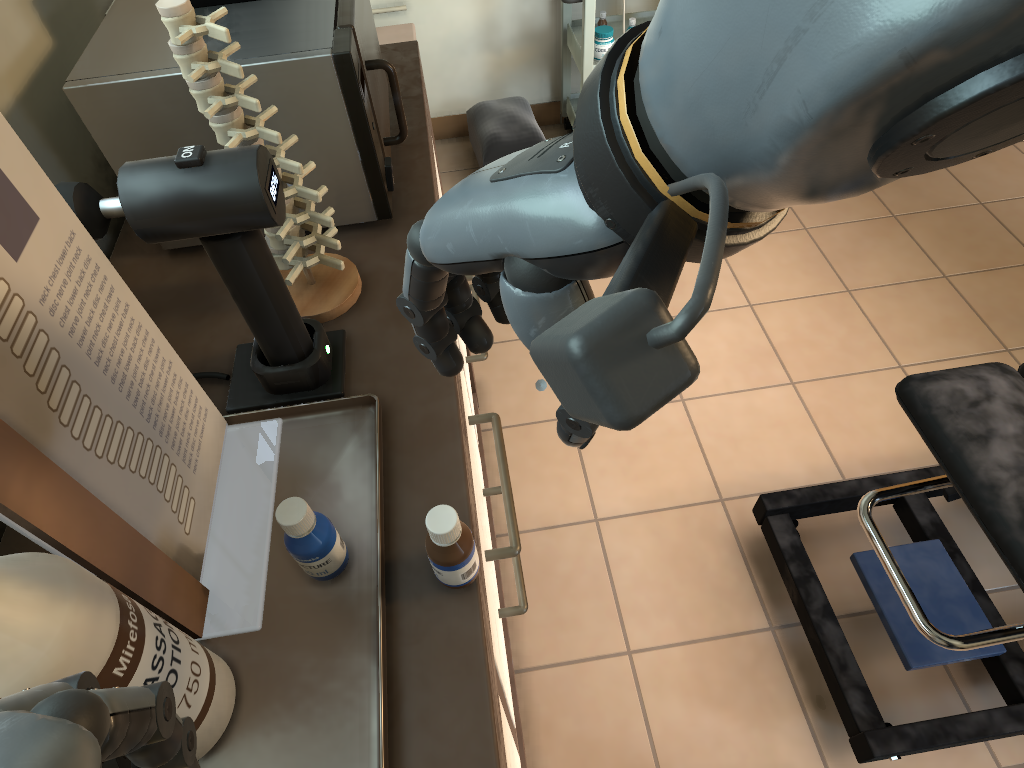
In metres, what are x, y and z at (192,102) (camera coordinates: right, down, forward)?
(-0.308, -0.272, 0.609)

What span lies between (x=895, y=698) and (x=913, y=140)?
146.4cm

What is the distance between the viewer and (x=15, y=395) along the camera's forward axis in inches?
12.44

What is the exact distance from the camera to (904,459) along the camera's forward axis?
1544mm

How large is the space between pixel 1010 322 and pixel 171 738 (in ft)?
7.288

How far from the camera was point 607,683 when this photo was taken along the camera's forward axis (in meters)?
1.273

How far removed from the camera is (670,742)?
120.3 cm

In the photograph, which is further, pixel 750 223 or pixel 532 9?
pixel 532 9

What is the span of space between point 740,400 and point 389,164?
1259 millimetres

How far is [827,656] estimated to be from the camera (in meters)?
1.165

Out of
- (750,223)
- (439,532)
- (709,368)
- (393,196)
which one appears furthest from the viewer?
(709,368)

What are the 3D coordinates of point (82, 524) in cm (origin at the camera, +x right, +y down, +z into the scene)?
(-23.4, 7.6, 34.3)

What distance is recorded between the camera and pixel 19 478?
30.3 centimetres

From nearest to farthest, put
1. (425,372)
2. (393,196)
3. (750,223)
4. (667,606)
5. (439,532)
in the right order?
(750,223), (439,532), (425,372), (393,196), (667,606)

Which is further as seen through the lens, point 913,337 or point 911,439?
point 913,337

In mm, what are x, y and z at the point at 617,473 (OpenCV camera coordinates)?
(262, 223, 1568)

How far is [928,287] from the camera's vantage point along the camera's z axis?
1894 mm

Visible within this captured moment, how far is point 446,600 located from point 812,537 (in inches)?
48.37

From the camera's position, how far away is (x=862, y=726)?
109.2cm

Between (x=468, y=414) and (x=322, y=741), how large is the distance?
457 millimetres

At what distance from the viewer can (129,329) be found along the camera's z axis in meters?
0.428

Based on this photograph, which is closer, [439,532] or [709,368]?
[439,532]

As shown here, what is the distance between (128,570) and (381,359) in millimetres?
295
